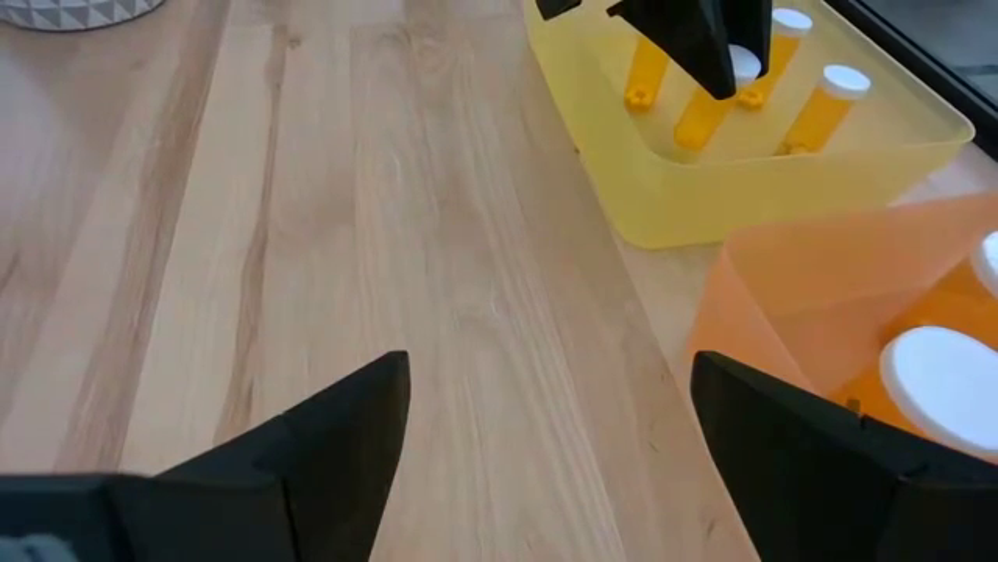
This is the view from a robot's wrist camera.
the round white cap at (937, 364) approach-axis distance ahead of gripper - 5.5cm
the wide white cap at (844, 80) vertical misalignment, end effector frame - Up 6.4cm
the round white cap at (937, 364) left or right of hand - Right
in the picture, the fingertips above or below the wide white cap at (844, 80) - Below
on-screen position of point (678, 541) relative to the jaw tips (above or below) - Below
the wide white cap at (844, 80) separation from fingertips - 28.8cm
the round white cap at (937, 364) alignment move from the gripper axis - Right 13.8cm; down 3.0cm
